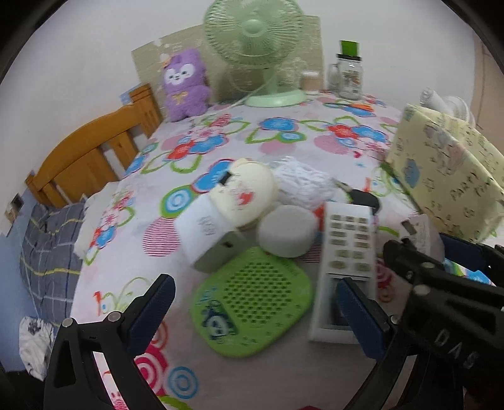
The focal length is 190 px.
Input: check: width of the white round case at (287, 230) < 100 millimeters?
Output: Yes.
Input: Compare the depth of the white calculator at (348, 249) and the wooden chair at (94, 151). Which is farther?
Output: The wooden chair.
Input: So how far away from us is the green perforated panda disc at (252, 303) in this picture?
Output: Approximately 13.4 centimeters.
